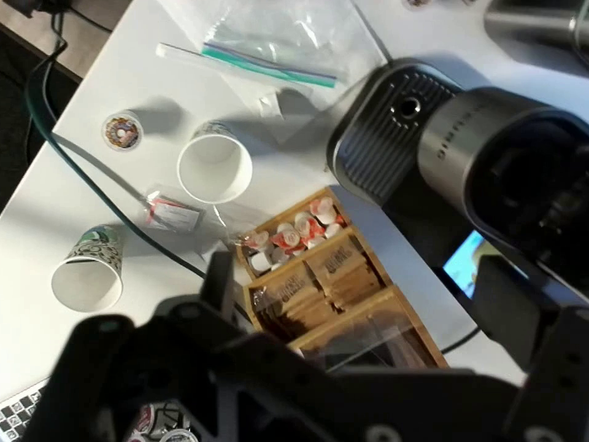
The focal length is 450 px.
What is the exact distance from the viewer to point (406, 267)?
0.803m

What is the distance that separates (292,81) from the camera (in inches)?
24.01

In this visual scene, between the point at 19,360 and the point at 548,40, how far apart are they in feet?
2.938

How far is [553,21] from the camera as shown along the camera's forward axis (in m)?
0.511

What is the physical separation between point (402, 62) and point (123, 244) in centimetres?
48.2

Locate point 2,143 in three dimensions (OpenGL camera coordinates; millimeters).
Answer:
(-947, 250, -1412)

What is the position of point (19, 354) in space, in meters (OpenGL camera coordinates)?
(-0.460, -0.224, -0.729)

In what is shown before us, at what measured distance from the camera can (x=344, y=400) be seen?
7.7 cm

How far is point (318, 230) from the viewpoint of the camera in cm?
67.7

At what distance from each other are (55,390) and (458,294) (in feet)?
1.535

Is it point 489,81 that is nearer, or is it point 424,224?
point 424,224

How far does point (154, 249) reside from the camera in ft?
2.263

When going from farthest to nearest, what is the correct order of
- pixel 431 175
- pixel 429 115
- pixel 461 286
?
pixel 429 115
pixel 461 286
pixel 431 175

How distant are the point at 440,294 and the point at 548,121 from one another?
517mm

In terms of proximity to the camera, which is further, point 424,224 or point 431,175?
point 424,224

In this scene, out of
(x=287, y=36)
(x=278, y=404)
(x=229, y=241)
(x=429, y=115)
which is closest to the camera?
(x=278, y=404)

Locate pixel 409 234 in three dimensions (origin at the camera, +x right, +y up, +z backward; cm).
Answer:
(15.3, -1.8, -61.1)

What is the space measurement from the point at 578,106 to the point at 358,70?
0.370 metres

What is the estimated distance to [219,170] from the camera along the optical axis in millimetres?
599

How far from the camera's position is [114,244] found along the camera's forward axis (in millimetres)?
620

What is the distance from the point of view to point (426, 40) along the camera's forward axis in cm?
63.0

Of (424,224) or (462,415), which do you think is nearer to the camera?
(462,415)

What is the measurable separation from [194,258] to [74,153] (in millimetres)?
235
